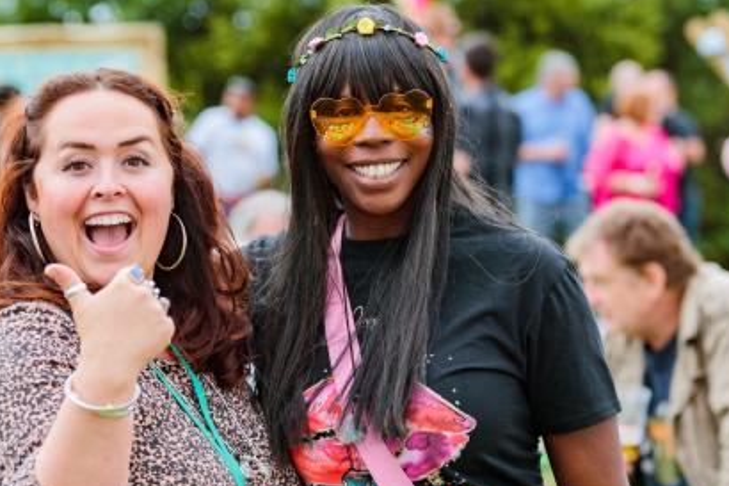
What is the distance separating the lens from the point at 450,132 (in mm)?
2681

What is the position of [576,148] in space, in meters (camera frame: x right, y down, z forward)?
(1.67, -0.74, 11.10)

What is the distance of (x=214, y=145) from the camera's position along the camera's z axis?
11882 mm

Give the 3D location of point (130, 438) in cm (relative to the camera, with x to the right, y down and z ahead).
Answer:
(-33, 28, 200)

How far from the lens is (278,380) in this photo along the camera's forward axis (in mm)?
2605

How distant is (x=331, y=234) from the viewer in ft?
8.96

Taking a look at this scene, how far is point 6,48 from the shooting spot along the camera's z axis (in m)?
12.6

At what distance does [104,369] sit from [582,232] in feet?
9.75

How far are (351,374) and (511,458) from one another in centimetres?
32

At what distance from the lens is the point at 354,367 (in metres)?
2.55

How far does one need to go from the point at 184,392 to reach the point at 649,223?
91.6 inches

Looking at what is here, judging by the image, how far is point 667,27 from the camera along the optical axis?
82.8 feet

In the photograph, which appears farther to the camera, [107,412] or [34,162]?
[34,162]

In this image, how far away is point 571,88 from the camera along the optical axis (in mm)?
11237

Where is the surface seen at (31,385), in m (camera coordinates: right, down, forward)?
(-0.51, 0.22, 2.14)

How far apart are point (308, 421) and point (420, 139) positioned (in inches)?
22.1

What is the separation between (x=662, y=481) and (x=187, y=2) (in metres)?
20.5

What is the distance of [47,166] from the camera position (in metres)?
2.39

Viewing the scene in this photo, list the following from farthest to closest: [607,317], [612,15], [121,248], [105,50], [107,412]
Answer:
[612,15] > [105,50] > [607,317] > [121,248] > [107,412]

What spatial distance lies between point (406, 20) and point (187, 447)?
93cm

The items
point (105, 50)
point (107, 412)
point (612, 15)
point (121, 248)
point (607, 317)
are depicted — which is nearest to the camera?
point (107, 412)

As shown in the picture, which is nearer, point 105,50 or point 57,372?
point 57,372

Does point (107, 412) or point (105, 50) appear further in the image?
point (105, 50)
